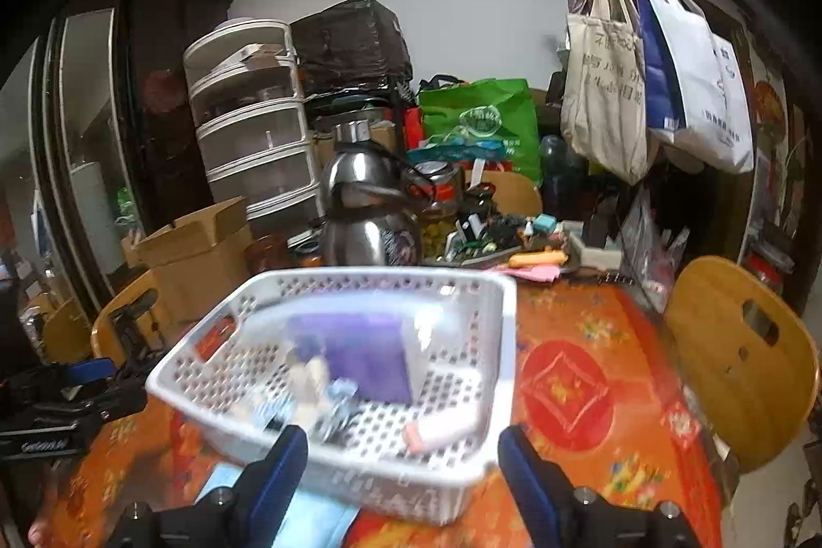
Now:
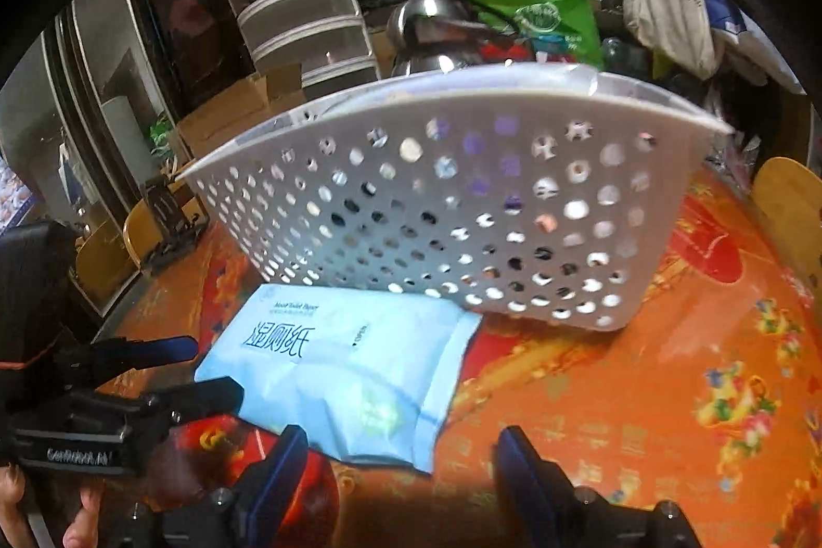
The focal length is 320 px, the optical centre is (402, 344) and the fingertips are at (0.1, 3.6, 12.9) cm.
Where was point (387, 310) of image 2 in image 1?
[300, 511]
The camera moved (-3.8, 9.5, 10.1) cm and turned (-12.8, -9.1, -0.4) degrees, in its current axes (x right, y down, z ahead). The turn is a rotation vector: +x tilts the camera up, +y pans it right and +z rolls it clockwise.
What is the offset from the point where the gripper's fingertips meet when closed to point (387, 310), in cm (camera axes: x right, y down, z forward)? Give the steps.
Same point in image 1: (300, 511)
Lens distortion: too large to triangulate
Estimated depth ≈ 15.7 cm
Right of the camera = (x - centre x) * depth / focal length = (387 - 402) * 15.7 / 320 = -0.7 cm
Down from the camera = (y - centre y) * depth / focal length = (310 - 344) * 15.7 / 320 = -1.7 cm
Offset = (right, down, depth) - fingertips = (-0.7, -1.7, 15.7) - (0.1, 3.6, 12.9) = (-0.8, -5.3, 2.8) cm
If I closed now, would that point be between the fingertips? no
